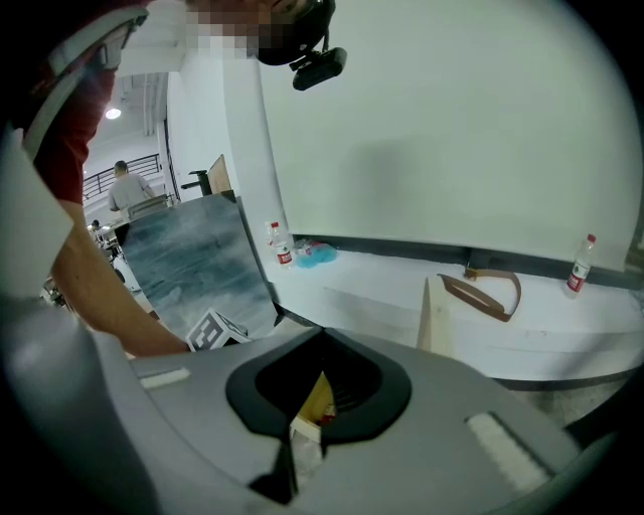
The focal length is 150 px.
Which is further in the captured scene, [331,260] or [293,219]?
[293,219]

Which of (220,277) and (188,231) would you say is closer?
(188,231)

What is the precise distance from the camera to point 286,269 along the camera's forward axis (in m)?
0.715

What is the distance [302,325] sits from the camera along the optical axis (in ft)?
2.693

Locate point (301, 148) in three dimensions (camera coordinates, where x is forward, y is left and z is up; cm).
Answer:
(56.7, 10.0, 44.3)

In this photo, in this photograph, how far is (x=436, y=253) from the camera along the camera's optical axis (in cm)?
52.4

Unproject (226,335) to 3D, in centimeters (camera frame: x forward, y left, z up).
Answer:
(15.8, 12.3, -10.4)

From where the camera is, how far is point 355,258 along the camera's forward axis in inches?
27.21

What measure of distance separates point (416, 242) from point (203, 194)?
1.049 meters

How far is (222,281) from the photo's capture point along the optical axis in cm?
59.3

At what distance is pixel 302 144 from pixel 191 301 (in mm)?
790

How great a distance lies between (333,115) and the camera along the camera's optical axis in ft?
1.424

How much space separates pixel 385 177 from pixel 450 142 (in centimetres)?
22.4

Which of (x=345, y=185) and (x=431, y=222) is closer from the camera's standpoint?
(x=431, y=222)

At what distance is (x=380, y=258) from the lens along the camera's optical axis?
64.2cm

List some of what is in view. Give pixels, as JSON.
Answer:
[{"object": "brown strap", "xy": [482, 294]}, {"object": "lid", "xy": [425, 318]}]

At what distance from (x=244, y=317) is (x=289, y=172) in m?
0.747

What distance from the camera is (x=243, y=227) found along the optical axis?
0.649 metres
